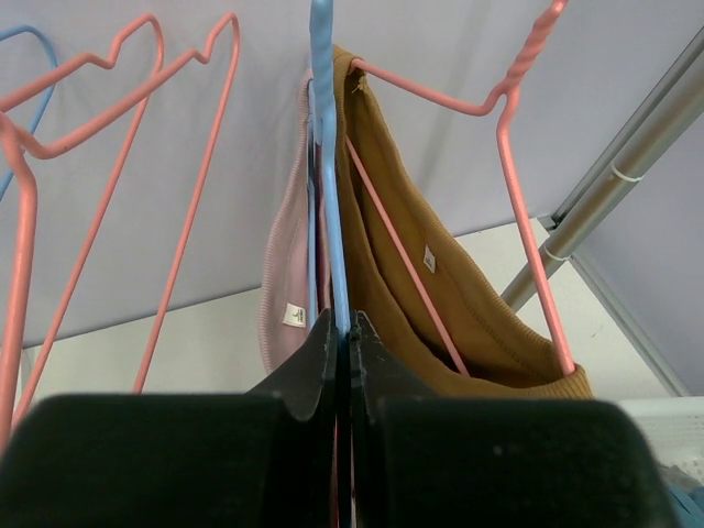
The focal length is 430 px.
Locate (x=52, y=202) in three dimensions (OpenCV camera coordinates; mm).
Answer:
(-256, -55, 360)

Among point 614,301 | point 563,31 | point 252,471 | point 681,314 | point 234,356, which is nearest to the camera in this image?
point 252,471

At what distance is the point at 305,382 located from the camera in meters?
0.086

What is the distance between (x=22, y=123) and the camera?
0.298 meters

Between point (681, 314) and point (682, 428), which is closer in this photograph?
point (682, 428)

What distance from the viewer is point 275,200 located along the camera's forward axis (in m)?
0.463

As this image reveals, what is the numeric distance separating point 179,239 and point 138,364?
17.5cm

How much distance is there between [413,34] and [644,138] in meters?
0.201

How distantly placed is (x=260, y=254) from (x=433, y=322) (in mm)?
338

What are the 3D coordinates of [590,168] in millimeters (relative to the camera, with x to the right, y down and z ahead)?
(378, -158, 679)

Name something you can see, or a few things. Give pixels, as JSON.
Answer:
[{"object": "blue hanger", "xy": [321, 131]}]

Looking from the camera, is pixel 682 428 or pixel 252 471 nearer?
pixel 252 471

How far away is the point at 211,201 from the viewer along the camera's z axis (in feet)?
1.403

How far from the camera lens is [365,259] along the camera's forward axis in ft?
0.978

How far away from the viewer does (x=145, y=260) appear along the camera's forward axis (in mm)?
463

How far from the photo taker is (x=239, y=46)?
0.309 metres

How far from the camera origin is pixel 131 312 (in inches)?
20.97

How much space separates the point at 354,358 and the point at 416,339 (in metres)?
0.159
